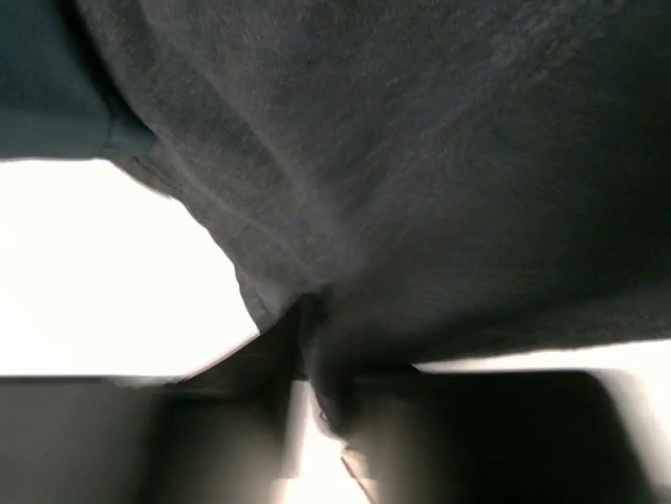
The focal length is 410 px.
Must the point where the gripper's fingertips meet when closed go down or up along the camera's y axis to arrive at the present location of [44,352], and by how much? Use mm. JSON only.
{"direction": "down", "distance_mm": 46}

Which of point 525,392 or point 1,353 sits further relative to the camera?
point 1,353

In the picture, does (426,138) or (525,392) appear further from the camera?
(426,138)

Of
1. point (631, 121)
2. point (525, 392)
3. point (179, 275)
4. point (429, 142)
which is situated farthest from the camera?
point (179, 275)

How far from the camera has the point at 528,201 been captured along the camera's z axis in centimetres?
8.3

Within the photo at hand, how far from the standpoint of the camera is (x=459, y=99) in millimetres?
87

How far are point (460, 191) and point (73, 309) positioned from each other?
0.953ft

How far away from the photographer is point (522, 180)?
8.2cm

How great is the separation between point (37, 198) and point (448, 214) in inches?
12.25

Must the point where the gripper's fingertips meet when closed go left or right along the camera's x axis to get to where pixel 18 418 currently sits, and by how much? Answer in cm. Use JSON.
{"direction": "left", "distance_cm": 1.9}

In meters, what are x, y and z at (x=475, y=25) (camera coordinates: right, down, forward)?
(0.027, -0.046, 0.080)

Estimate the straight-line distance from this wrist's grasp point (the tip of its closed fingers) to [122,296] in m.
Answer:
0.214

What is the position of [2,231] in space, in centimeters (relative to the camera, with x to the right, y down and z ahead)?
(-22.8, -1.8, 27.5)

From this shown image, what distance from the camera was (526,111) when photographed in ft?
0.256

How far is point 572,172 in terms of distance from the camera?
0.077 metres

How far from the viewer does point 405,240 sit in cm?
10.2

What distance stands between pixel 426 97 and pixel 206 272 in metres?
0.273

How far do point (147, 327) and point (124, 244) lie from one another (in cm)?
6.5

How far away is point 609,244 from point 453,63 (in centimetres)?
4.8

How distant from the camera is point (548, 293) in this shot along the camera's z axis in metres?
0.085

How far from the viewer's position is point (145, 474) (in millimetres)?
30

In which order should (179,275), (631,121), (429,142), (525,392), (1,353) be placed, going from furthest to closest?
(179,275)
(1,353)
(429,142)
(631,121)
(525,392)

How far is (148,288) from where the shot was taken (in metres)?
0.308

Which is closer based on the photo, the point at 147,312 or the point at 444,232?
the point at 444,232

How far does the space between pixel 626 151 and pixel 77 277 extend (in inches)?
12.68

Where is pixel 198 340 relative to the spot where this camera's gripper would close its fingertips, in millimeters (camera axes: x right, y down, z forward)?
(-102, 47, 165)

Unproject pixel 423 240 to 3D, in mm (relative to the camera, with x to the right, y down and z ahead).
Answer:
(20, -4, 98)
